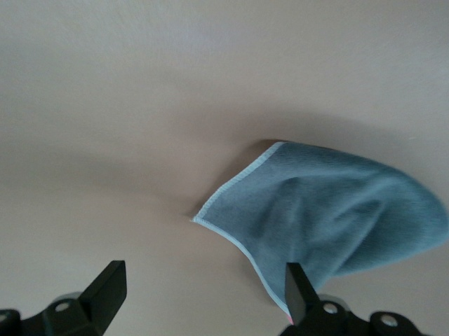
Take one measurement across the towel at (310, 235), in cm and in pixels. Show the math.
Physical size ≈ 17.2 cm
Opposite edges: (263, 284), (382, 163)
Apparent size = sqrt((382 - 263)^2 + (284 - 163)^2) = 170 px
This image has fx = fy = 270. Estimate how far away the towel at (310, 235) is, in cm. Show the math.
Depth = focal length * physical size / apparent size = 270 * 17.2 / 170 = 27.3 cm
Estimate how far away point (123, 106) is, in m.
0.241
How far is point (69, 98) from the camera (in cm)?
23.8
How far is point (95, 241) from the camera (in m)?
0.292
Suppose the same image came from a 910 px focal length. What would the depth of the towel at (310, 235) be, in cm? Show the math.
Depth = focal length * physical size / apparent size = 910 * 17.2 / 170 = 92.1 cm
